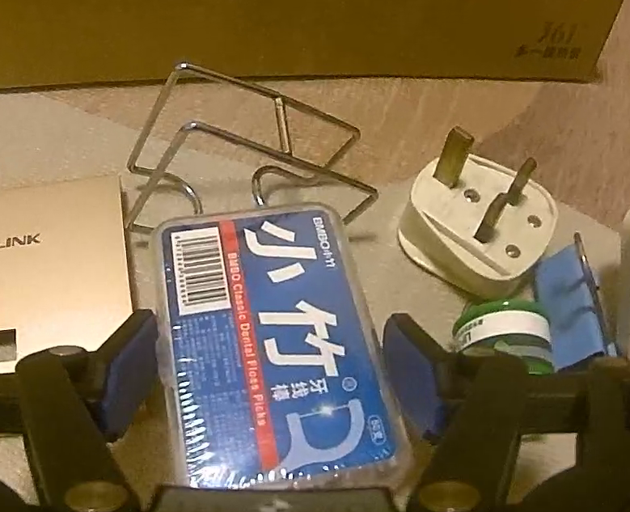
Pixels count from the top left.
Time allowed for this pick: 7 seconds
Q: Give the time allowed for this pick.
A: 7 seconds
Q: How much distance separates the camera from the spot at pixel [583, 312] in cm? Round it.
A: 18
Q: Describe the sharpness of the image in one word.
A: soft
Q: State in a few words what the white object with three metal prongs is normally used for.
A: adapting plugs to wall sockets
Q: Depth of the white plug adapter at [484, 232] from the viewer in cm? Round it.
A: 19
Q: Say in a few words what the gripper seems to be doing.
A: picking up a blue-labelled box
